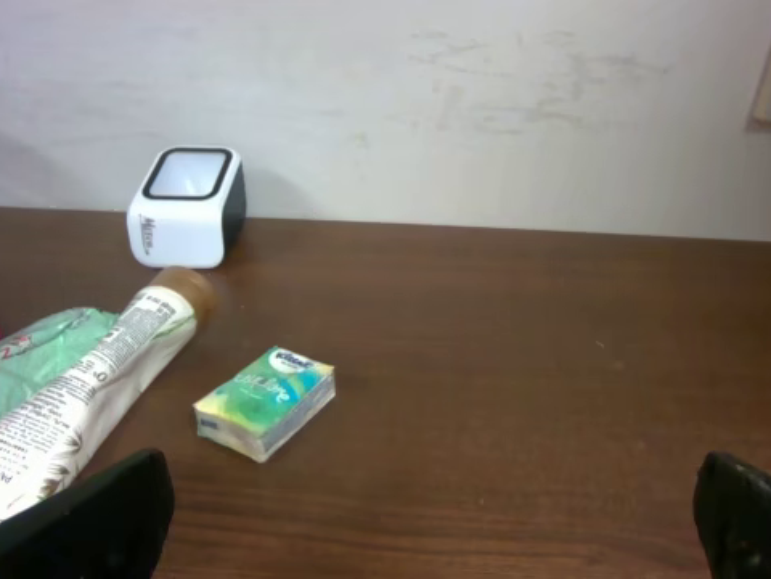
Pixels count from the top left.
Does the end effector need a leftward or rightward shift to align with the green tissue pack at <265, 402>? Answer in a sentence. Relative to my fingers, the green tissue pack at <265, 402> is on my left.
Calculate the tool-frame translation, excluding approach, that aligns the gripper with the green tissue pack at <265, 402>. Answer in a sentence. The sideways and vertical offset from the gripper's axis to the green tissue pack at <265, 402> is 9.8 cm left and 12.2 cm down.
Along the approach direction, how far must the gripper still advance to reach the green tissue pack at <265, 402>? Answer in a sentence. The approach depth from the fingertips to the green tissue pack at <265, 402> is about 18.4 cm.
